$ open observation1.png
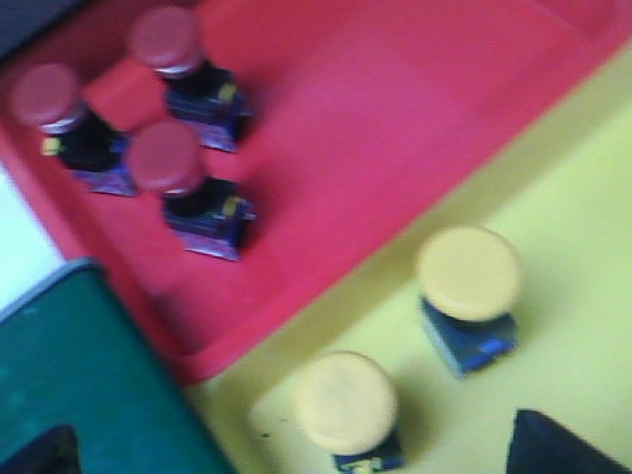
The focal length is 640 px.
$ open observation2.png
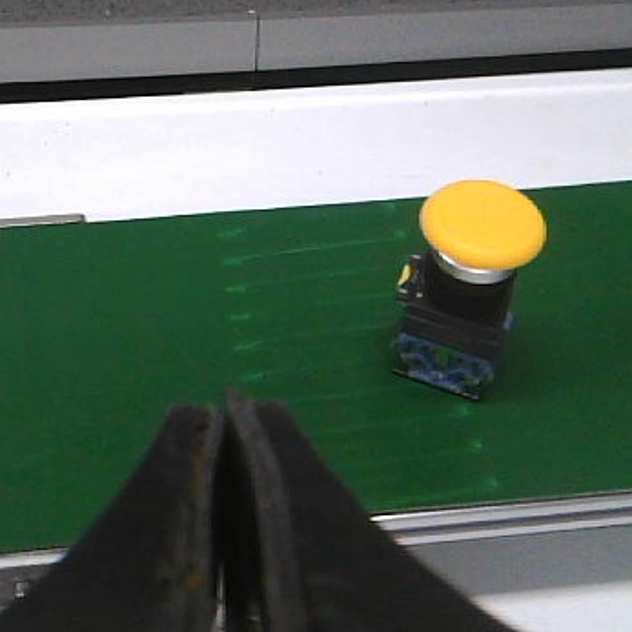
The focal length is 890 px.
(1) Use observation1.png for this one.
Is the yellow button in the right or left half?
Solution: right
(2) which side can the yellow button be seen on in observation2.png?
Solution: right
